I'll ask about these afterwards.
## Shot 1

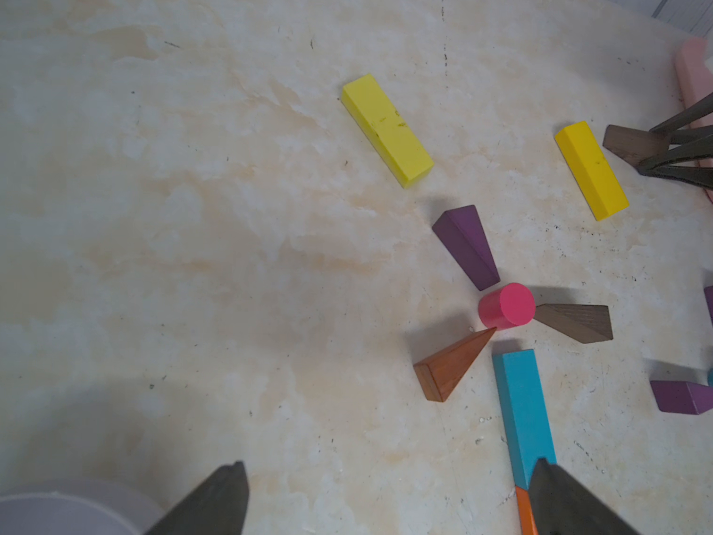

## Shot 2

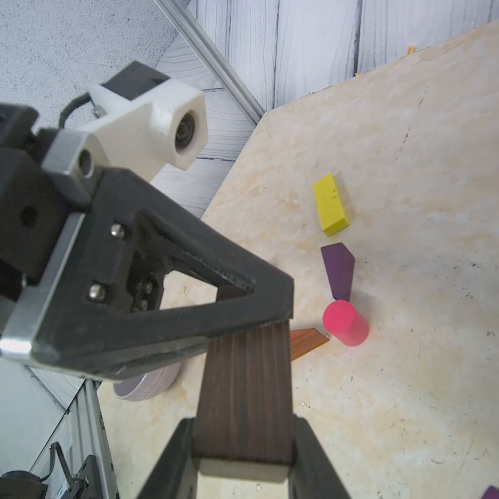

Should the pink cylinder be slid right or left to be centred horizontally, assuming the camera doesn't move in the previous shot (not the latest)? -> Left.
